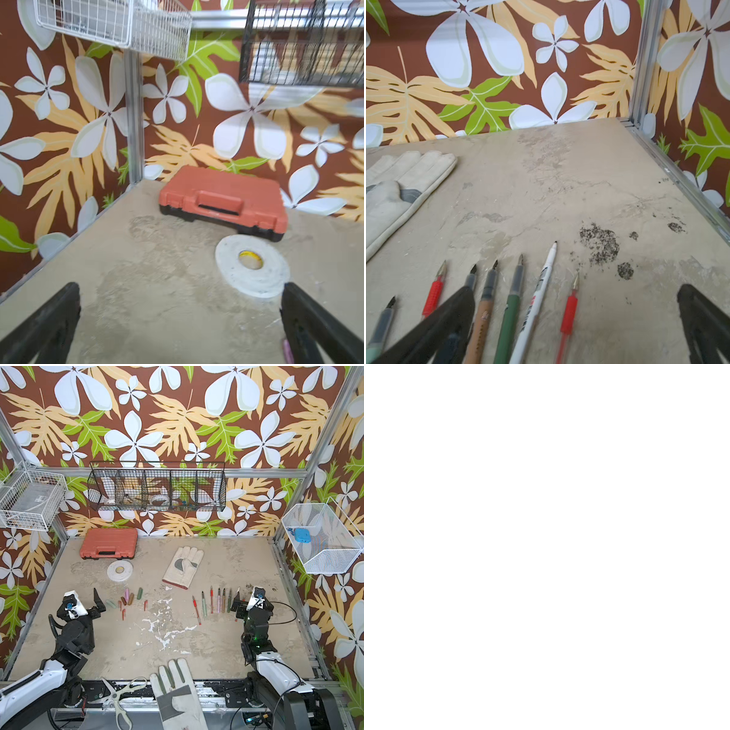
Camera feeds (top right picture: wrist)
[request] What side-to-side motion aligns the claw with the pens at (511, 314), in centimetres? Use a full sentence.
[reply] Measured left/right from the fingertips, the pens at (511, 314) sits 5.8 centimetres to the left.
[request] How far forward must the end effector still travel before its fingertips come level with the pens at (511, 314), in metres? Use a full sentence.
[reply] Along where the gripper points, the separation between its tips and the pens at (511, 314) is 0.057 metres.
